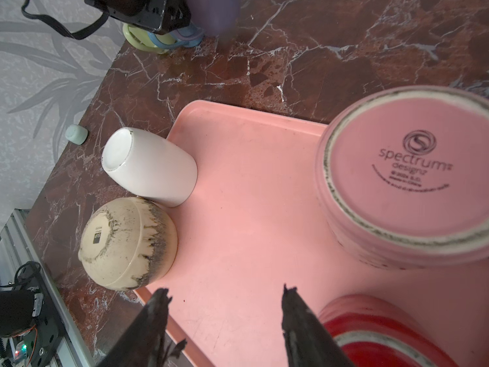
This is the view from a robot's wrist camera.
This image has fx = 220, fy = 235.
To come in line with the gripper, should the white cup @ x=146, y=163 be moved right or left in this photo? right
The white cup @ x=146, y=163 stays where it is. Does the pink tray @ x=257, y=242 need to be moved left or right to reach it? left
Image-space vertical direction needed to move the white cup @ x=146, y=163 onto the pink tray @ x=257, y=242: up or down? down
